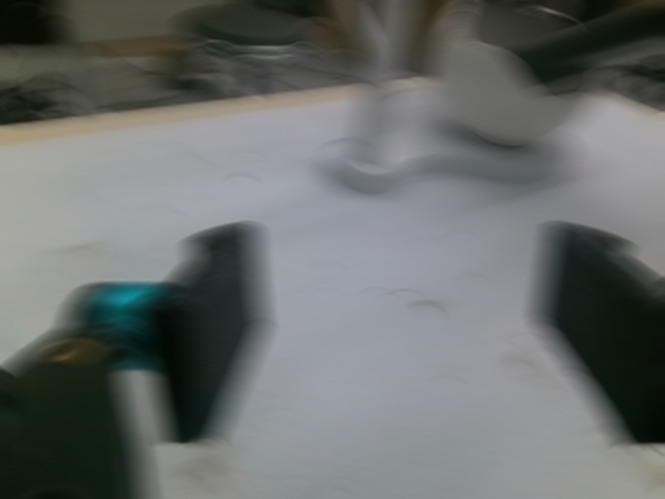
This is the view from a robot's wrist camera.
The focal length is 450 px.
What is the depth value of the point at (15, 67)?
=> 1.79 m.
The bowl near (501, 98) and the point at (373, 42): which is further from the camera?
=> The bowl near (501, 98).
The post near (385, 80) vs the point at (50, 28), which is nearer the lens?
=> The post near (385, 80).
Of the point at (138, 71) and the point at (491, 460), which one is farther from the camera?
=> The point at (138, 71).
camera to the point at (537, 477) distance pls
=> 0.16 m.
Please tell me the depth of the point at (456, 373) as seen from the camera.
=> 0.20 m.
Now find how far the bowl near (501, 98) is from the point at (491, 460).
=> 0.25 m.
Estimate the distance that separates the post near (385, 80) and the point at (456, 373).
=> 0.18 m.
